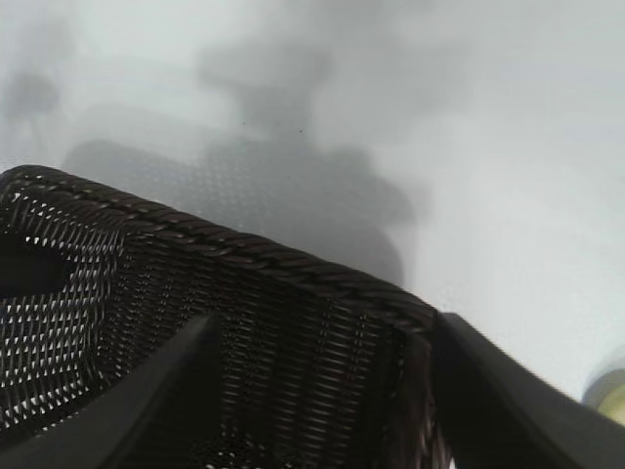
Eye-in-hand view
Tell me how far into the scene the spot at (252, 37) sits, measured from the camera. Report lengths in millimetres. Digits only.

359

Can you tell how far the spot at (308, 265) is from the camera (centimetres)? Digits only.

22.6

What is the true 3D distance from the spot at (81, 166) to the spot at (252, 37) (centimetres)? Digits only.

16.5

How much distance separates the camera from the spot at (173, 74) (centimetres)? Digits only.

37.4

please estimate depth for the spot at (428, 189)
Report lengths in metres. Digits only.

0.315

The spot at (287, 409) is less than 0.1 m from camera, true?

no

